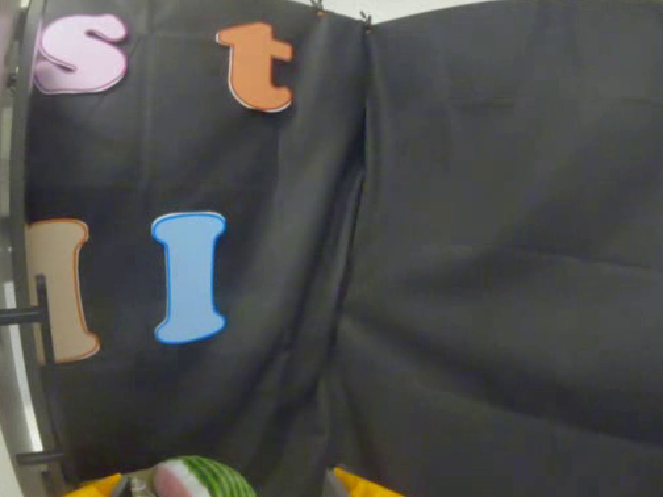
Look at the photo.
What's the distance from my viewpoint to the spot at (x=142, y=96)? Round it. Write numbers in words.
seventy-four centimetres
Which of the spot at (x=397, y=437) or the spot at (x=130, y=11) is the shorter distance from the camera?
the spot at (x=130, y=11)
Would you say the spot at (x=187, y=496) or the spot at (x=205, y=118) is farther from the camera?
the spot at (x=205, y=118)
